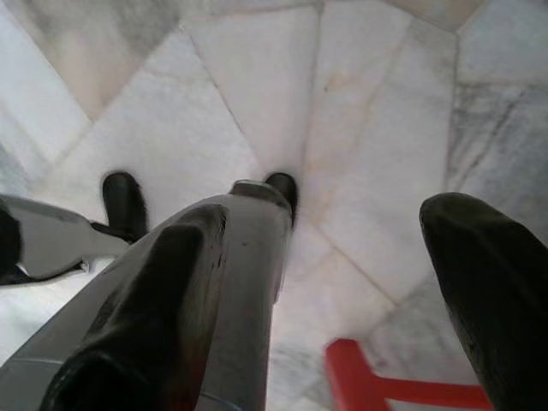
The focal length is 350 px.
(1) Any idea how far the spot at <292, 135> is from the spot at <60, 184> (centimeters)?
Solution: About 42.0 cm
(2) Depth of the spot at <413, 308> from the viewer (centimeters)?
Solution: About 63.9 cm
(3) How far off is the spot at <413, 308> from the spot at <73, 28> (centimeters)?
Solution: About 76.5 cm
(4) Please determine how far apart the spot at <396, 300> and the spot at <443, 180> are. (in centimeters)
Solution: About 23.3 cm
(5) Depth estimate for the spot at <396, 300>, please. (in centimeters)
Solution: About 63.6 cm
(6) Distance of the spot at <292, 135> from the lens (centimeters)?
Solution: About 58.3 cm
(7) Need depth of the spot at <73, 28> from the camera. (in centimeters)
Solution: About 55.9 cm
